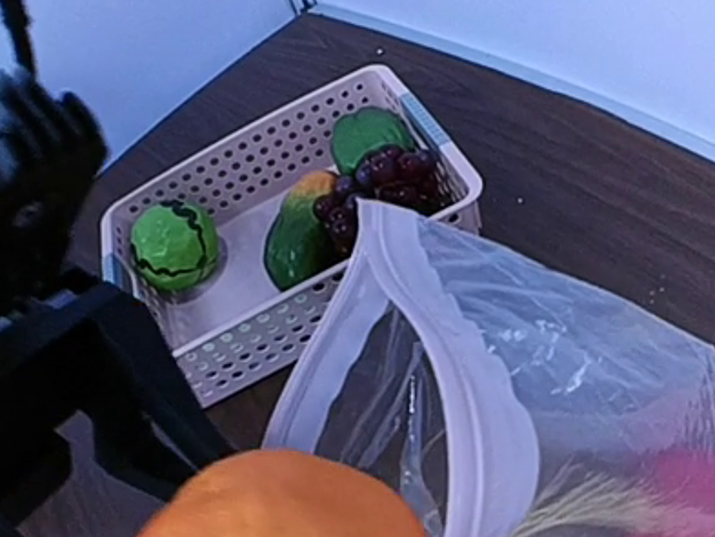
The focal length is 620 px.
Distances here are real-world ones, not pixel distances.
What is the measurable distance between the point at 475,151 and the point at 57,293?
44.3cm

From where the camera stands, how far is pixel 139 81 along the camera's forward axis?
78.0 centimetres

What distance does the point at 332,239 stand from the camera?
45.9 cm

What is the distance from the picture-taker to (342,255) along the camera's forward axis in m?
0.462

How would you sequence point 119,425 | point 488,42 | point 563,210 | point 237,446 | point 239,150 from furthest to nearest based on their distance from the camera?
point 488,42, point 239,150, point 563,210, point 237,446, point 119,425

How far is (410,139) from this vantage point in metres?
0.507

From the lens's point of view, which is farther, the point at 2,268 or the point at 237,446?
the point at 237,446

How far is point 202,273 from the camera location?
1.767ft

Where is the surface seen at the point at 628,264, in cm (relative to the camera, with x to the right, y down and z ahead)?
(20.2, -0.5, 43.1)

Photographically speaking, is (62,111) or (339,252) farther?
(339,252)

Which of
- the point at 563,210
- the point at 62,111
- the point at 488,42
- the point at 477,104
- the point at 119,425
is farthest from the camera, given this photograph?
the point at 488,42

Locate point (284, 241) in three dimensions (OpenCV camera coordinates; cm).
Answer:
(-5.8, -2.2, 48.9)

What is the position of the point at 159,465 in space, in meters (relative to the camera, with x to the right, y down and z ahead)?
(-0.064, 0.061, 0.183)

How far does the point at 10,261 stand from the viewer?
0.125 metres

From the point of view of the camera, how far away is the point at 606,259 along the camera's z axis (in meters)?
0.440

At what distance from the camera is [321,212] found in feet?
1.528

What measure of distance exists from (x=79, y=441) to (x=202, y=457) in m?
0.412

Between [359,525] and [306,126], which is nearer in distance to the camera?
[359,525]

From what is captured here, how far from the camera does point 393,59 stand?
27.08 inches

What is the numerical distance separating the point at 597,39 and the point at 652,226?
0.194m

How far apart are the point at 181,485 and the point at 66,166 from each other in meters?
0.106

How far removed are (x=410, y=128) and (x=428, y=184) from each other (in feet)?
0.252

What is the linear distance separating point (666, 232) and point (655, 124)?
0.130m
